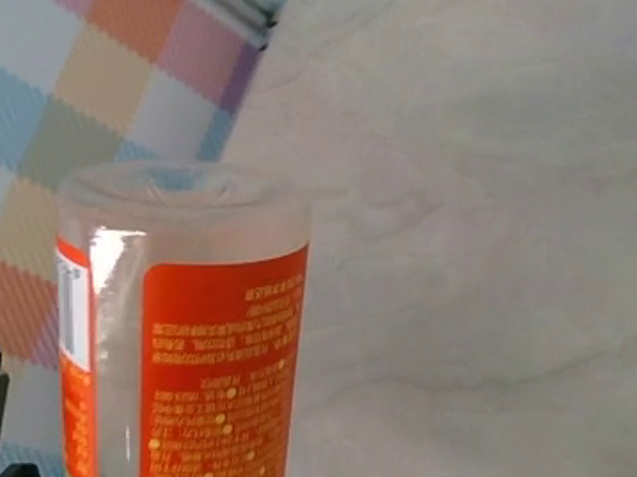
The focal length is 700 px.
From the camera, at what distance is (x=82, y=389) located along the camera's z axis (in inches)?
5.78

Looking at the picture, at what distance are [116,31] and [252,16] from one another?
161mm

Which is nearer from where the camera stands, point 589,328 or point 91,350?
point 91,350

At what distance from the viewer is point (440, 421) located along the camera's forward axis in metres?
0.380

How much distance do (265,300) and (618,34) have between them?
0.342 meters

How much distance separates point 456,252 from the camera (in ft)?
1.399

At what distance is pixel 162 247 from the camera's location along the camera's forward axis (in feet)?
0.440

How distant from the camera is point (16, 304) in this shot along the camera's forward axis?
690mm

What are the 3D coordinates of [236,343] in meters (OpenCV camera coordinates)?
(-0.017, 0.022, 0.143)

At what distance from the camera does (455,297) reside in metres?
0.412

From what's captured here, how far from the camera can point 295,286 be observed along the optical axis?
6.00 inches

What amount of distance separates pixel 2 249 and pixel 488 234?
0.493 metres

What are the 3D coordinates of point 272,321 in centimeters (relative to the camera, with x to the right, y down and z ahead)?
(-1.0, 1.8, 14.8)

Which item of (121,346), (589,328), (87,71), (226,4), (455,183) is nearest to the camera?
(121,346)

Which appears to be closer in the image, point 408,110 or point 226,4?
point 408,110

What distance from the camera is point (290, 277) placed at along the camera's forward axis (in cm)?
14.9

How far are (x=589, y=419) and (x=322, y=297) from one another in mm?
223

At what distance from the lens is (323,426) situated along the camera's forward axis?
444mm

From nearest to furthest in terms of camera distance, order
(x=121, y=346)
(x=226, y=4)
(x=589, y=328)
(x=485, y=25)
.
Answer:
1. (x=121, y=346)
2. (x=589, y=328)
3. (x=485, y=25)
4. (x=226, y=4)

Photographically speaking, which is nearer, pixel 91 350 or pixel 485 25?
pixel 91 350

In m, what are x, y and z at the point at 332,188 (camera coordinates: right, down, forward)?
(0.010, -0.038, 0.551)

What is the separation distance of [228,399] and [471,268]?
288 millimetres

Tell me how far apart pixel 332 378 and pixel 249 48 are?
508 millimetres
